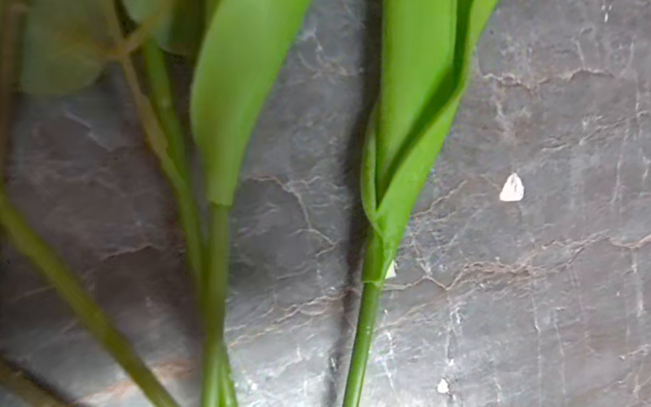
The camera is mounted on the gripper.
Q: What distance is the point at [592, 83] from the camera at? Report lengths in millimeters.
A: It's about 183 millimeters away.
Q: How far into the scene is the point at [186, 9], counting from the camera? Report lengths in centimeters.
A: 13.2 centimeters.
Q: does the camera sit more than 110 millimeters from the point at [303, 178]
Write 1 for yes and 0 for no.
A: 1
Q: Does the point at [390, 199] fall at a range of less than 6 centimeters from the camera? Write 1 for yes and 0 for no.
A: 0
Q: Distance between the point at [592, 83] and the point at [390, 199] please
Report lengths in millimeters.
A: 84 millimeters
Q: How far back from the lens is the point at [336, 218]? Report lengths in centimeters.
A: The depth is 15.9 centimeters.
